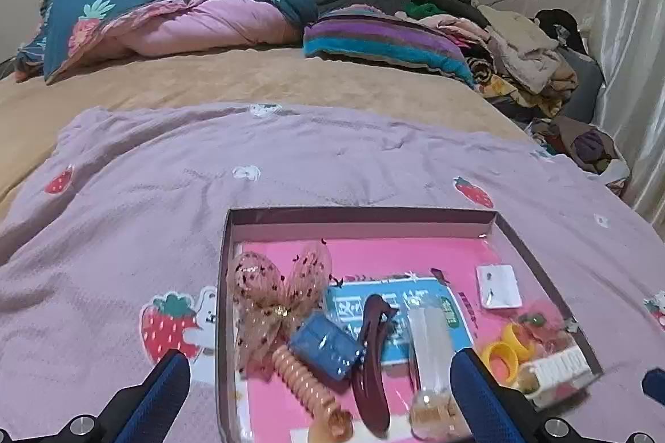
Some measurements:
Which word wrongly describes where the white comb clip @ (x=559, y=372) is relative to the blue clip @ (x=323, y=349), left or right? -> left
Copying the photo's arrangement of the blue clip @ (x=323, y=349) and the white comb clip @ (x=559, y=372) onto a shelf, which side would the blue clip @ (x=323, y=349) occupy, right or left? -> left
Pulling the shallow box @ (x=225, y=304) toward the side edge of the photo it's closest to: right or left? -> left
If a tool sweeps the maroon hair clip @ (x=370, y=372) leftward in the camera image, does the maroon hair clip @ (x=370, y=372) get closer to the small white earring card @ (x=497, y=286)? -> no
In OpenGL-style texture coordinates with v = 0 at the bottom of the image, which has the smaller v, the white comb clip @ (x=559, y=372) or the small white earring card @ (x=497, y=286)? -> the white comb clip
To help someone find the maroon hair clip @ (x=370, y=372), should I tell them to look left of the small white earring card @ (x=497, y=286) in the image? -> yes
